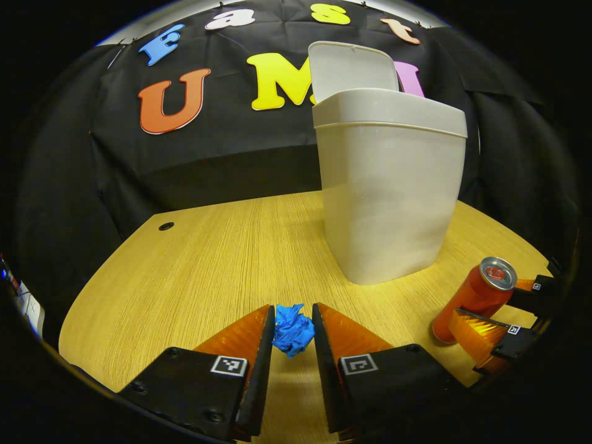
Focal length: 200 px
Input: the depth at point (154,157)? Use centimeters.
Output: 51.4 centimeters
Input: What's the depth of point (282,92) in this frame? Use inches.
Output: 20.1 inches
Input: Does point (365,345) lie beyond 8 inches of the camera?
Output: no
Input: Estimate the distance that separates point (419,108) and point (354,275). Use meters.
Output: 0.240 meters
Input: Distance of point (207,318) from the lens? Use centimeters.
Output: 20.8 centimeters
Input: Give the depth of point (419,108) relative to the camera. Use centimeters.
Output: 13.1 centimeters
